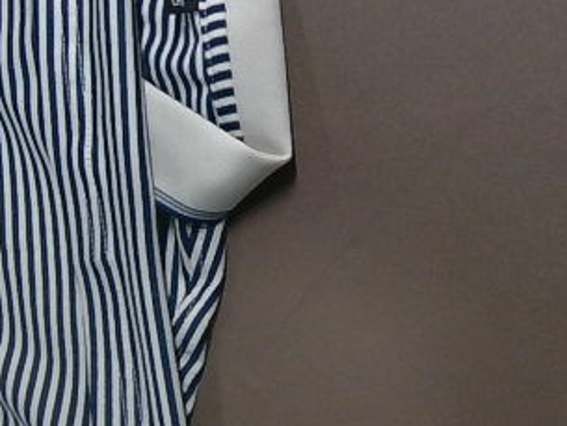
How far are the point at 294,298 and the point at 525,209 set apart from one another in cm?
9.4

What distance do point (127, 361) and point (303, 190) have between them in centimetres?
10.1

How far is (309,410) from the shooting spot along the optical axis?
1.094 ft

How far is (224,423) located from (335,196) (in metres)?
0.10

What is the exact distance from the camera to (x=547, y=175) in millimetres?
301

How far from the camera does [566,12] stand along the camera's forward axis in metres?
0.30

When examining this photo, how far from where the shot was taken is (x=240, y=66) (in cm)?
33.0

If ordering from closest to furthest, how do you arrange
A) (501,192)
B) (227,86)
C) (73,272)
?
(501,192) → (227,86) → (73,272)

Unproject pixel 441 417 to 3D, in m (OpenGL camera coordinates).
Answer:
(0.058, -0.075, -0.316)

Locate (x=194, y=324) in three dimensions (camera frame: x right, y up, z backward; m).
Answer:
(-0.035, -0.044, -0.345)

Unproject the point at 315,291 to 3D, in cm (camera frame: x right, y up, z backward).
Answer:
(1.2, -3.0, -33.3)

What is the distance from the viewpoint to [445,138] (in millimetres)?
314

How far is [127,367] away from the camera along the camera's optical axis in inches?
13.93

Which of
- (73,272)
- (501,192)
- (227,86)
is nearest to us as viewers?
(501,192)

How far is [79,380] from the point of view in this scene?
366 mm

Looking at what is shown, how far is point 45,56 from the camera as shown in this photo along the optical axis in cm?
36.0

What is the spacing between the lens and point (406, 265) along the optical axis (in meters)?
0.32

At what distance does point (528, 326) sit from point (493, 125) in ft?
0.24

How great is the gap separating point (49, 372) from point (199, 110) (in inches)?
5.09

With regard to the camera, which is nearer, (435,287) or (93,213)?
(435,287)

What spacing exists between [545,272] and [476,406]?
0.179 feet

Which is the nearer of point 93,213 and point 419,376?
point 419,376

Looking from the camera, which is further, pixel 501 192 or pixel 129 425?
pixel 129 425
